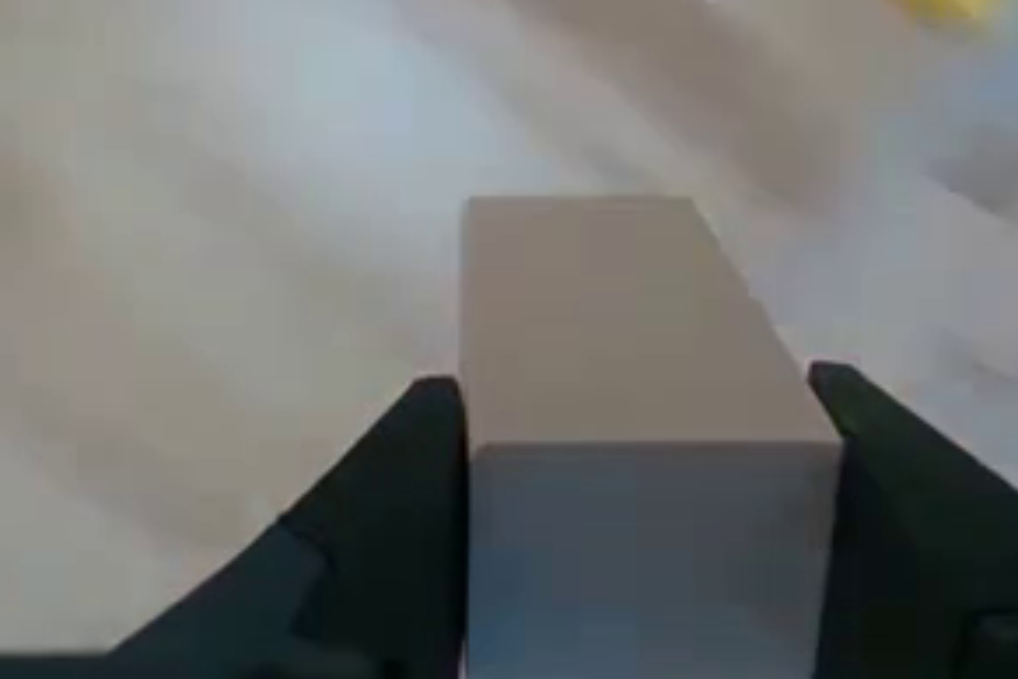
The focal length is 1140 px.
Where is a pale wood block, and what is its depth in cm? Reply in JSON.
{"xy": [627, 376], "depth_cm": 9.6}
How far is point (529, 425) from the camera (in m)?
0.088
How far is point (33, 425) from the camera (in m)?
0.275
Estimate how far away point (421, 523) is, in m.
0.077
